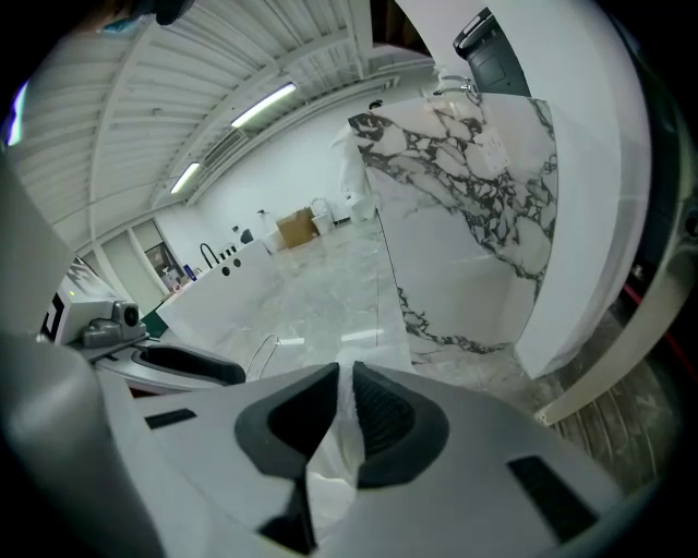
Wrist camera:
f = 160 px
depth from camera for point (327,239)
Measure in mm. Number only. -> 2977
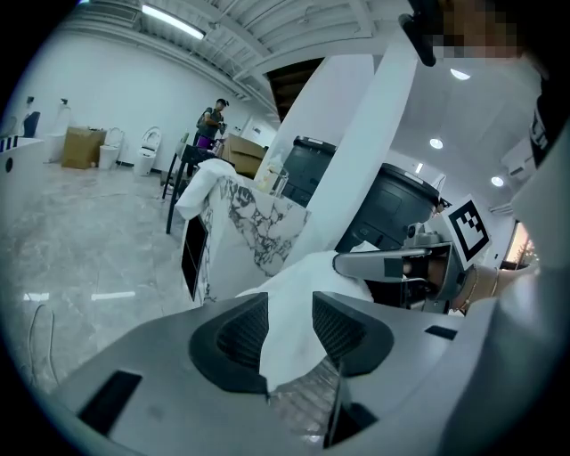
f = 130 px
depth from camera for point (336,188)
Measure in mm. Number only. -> 647
